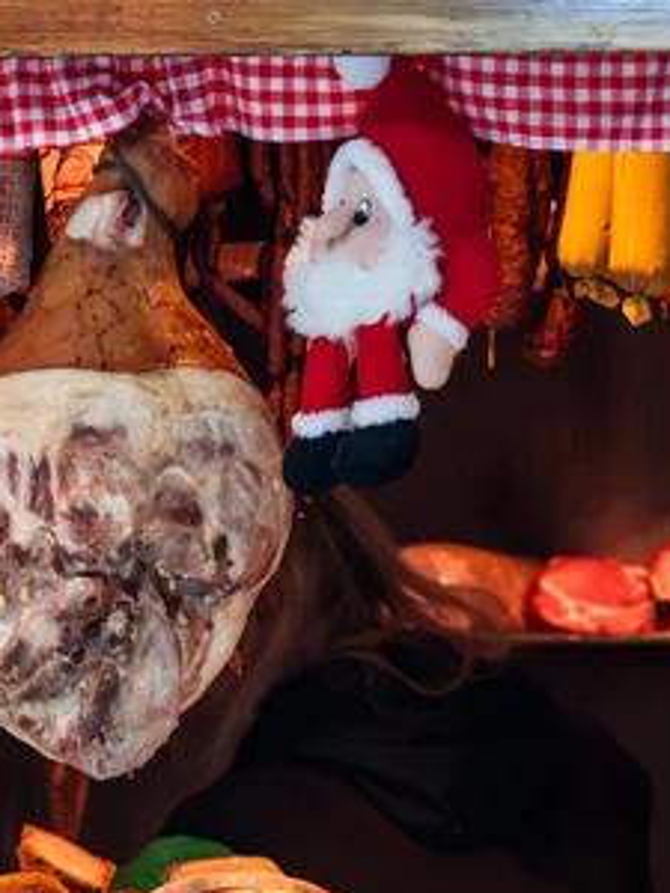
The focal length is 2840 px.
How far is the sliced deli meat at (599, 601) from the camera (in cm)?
859.4
